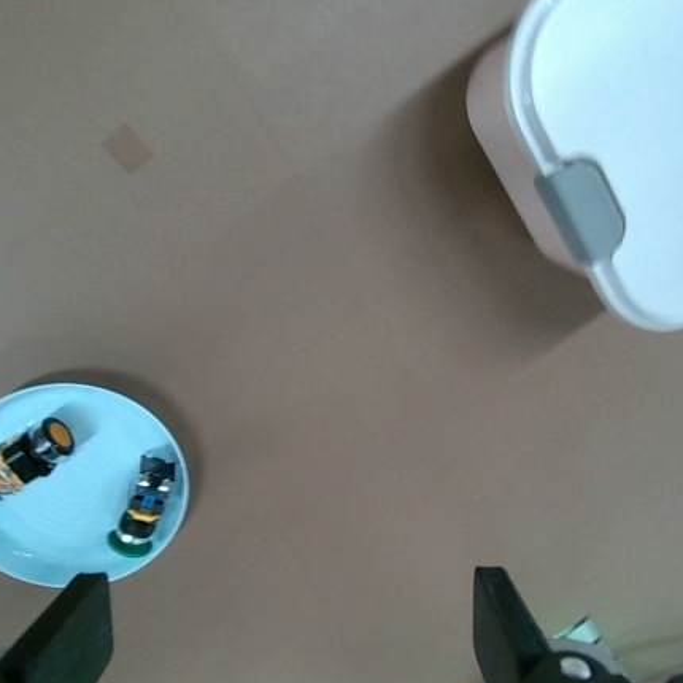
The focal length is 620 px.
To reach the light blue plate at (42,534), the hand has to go left.
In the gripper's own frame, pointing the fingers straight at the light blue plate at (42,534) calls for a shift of 9.4 inches left and 4.9 inches down.
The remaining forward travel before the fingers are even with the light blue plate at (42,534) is 13.6 inches.
